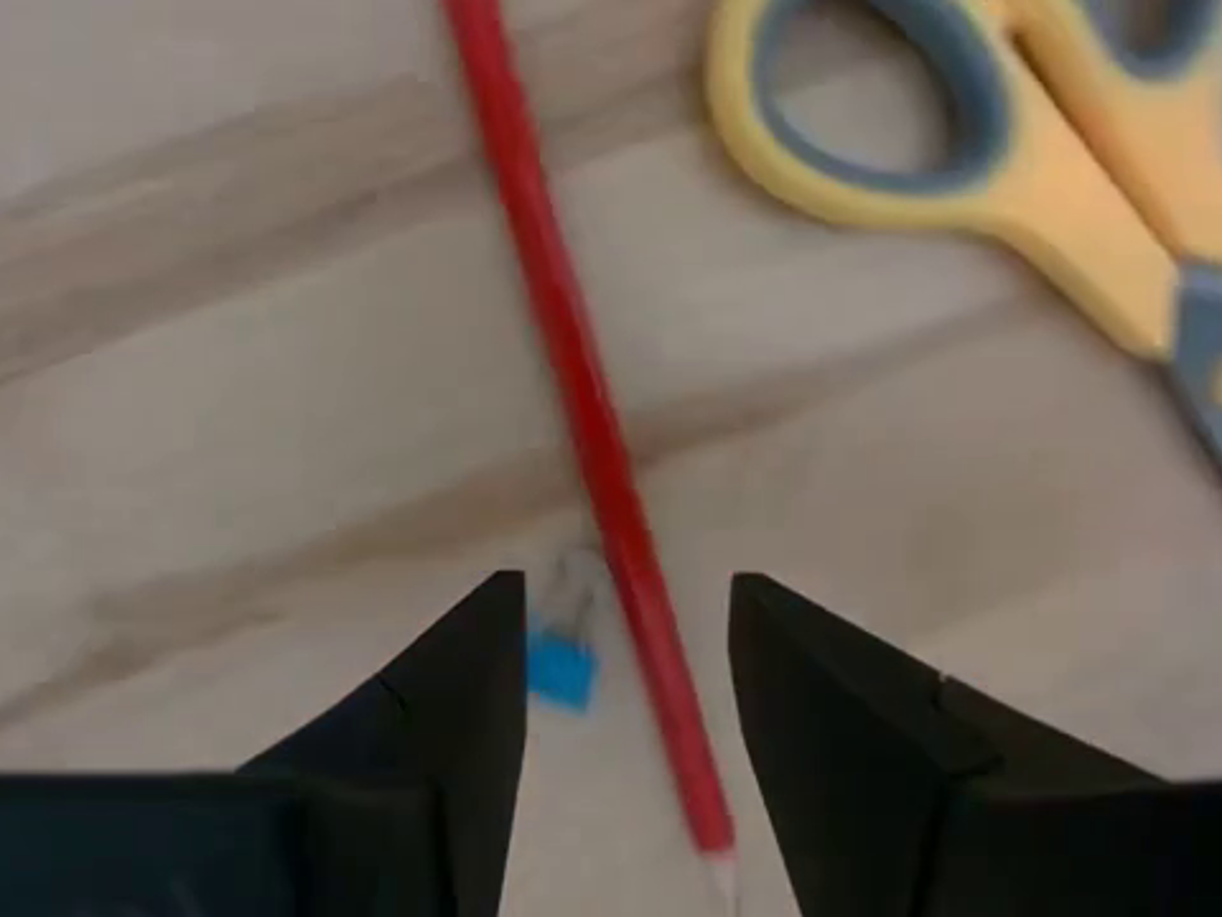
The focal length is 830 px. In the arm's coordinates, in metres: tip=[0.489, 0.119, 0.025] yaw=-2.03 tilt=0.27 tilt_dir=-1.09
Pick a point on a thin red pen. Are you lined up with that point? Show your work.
Thin red pen: pixel (711, 826)
Where the gripper would land: (588, 558)
Gap right in the image ≈ 0.021 m
Gap up in the image ≈ -0.047 m
Image right, in the arm's axes = (cos(yaw), sin(yaw)) = (cos(-2.03), sin(-2.03)) = (-0.443, -0.896)
Image up, in the arm's axes = (-sin(yaw), cos(yaw)) = (0.896, -0.443)
Move = gap right × image right + gap up × image up = 0.021 × (-0.443, -0.896) + (-0.047) × (0.896, -0.443) = (-0.051, 0.002) m
Goal = tip + move = (0.489, 0.119) + (-0.051, 0.002) = (0.438, 0.121) m
Length of the move = √((-0.051)² + 0.002²) = 0.051 m
Lined up (within 0.02 m)? 0.051 ≥ 0.02, so no
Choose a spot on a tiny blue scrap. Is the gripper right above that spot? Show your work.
Tiny blue scrap: pixel (558, 658)
Where the gripper would land: (588, 558)
Gap right in the image ≈ -0.005 m
Gap up in the image ≈ -0.016 m
Image right, in the arm's axes = (cos(yaw), sin(yaw)) = (cos(-2.03), sin(-2.03)) = (-0.443, -0.896)
Image up, in the arm's axes = (-sin(yaw), cos(yaw)) = (0.896, -0.443)
Move = gap right × image right + gap up × image up = -0.005 × (-0.443, -0.896) + (-0.016) × (0.896, -0.443) = (-0.012, 0.012) m
Goal = tip + move = (0.489, 0.119) + (-0.012, 0.012) = (0.477, 0.131) m
Length of the move = √((-0.012)² + 0.012²) = 0.017 m
Lined up (within 0.02 m)? 0.017 < 0.02, so yes
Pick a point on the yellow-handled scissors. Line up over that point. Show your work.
Yellow-handled scissors: pixel (1085, 174)
Where the gripper would land: (588, 558)
Gap right in the image ≈ 0.072 m
Gap up in the image ≈ 0.059 m
Image right, in the arm's axes = (cos(yaw), sin(yaw)) = (cos(-2.03), sin(-2.03)) = (-0.443, -0.896)
Image up, in the arm's axes = (-sin(yaw), cos(yaw)) = (0.896, -0.443)
Move = gap right × image right + gap up × image up = 0.072 × (-0.443, -0.896) + 0.059 × (0.896, -0.443) = (0.021, -0.091) m
Goal = tip + move = (0.489, 0.119) + (0.021, -0.091) = (0.510, 0.028) m
Length of the move = √(0.021² + (-0.091)²) = 0.093 m
Lined up to begin with (within 0.02 m)? 0.093 ≥ 0.02, so no
